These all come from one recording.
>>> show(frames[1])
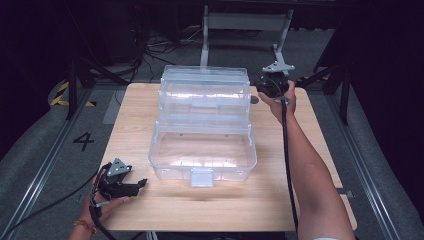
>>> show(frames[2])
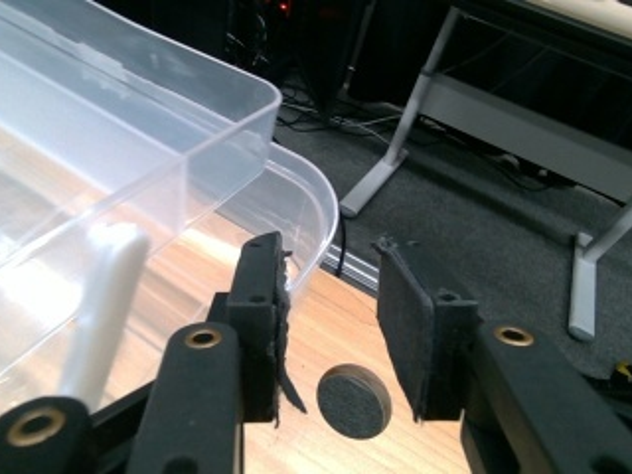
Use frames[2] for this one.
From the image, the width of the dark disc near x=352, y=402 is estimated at 1.9 inches.
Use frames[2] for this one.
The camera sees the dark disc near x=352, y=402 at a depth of 10.9 inches.
